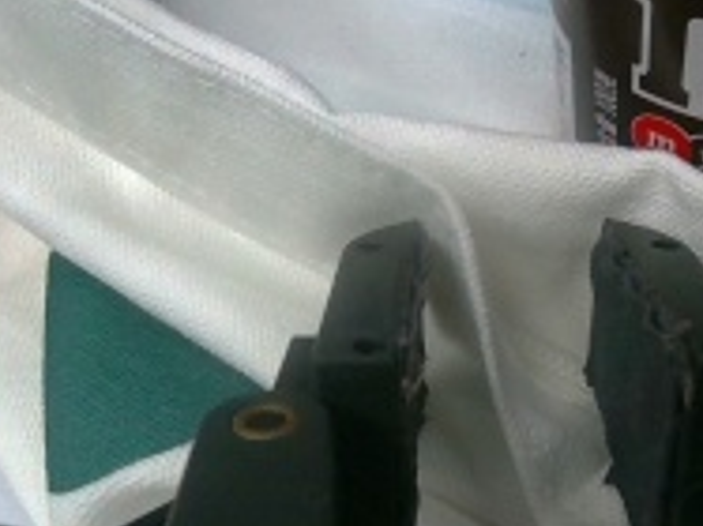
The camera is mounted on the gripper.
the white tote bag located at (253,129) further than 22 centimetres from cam nope
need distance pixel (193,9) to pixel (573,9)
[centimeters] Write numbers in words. twelve centimetres
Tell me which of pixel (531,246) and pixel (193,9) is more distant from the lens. pixel (193,9)
